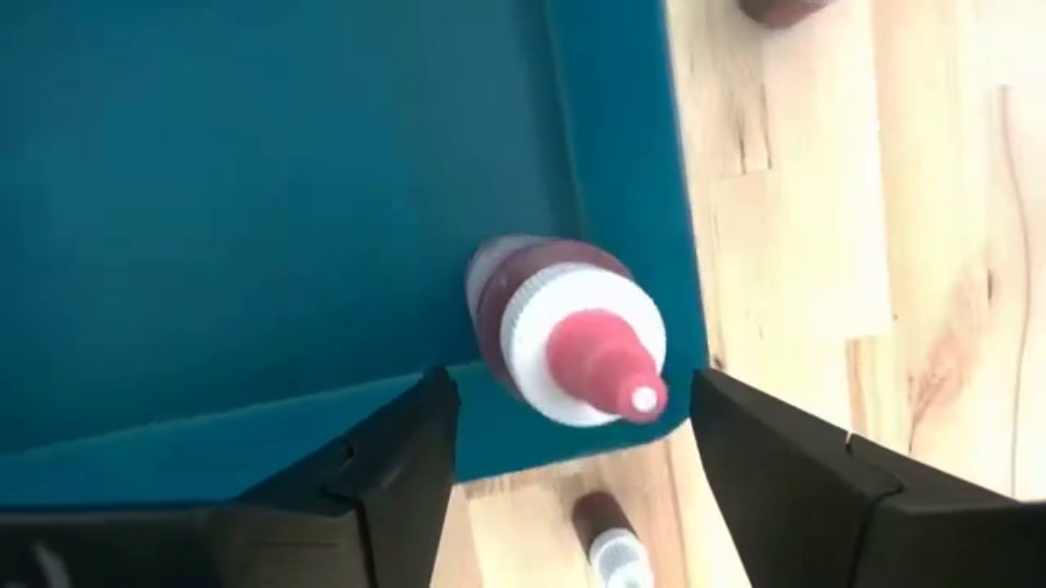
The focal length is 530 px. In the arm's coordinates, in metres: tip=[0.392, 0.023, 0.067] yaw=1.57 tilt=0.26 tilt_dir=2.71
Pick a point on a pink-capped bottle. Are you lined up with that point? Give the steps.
Pink-capped bottle: at (567, 325)
Where the gripper would land: (576, 388)
Error right in the image ~ -0.006 m
Error up in the image ~ 0.017 m
Image right, in the arm's axes = (cos(yaw), sin(yaw)) = (cos(1.57), sin(1.57)) = (0.001, 1.000)
Image up, in the arm's axes = (-sin(yaw), cos(yaw)) = (-1.000, 0.001)
Move = error right * image right + error up * image up = -0.006 * (0.001, 1.000) + 0.017 * (-1.000, 0.001) = (-0.017, -0.006) m
Target = tip + move = (0.392, 0.023) + (-0.017, -0.006) = (0.375, 0.017) m
Distance to move = sqrt((-0.017)**2 + (-0.006)**2) = 0.018 m
Lined up (within 0.02 m)? 0.018 < 0.02, so yes
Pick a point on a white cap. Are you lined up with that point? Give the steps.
White cap: at (618, 557)
Where the gripper would land: (576, 388)
Error right in the image ~ 0.025 m
Error up in the image ~ -0.070 m
Image right, in the arm's axes = (cos(yaw), sin(yaw)) = (cos(1.57), sin(1.57)) = (0.001, 1.000)
Image up, in the arm's axes = (-sin(yaw), cos(yaw)) = (-1.000, 0.001)
Move = error right * image right + error up * image up = 0.025 * (0.001, 1.000) + (-0.070) * (-1.000, 0.001) = (0.070, 0.025) m
Target = tip + move = (0.392, 0.023) + (0.070, 0.025) = (0.462, 0.048) m
Distance to move = sqrt(0.070**2 + 0.025**2) = 0.074 m
Lined up (within 0.02 m)? 0.074 >= 0.02, so no
